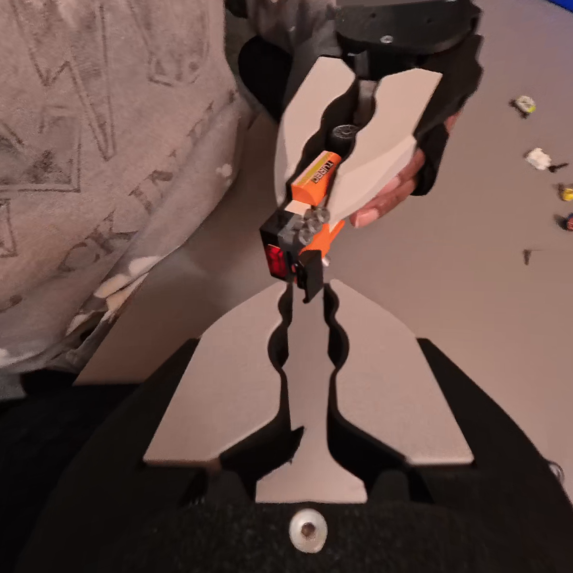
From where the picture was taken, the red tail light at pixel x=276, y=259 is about 15 cm away.
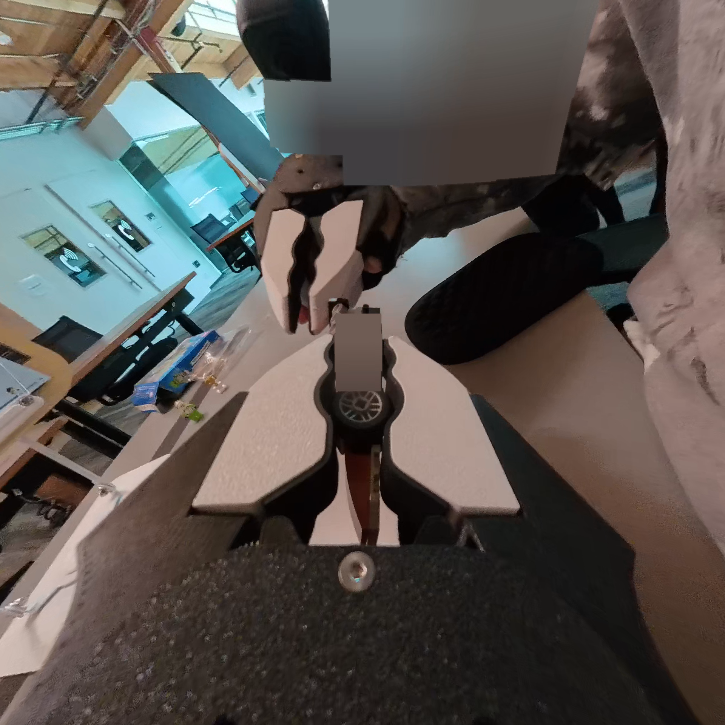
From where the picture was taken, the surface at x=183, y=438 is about 47 cm away.
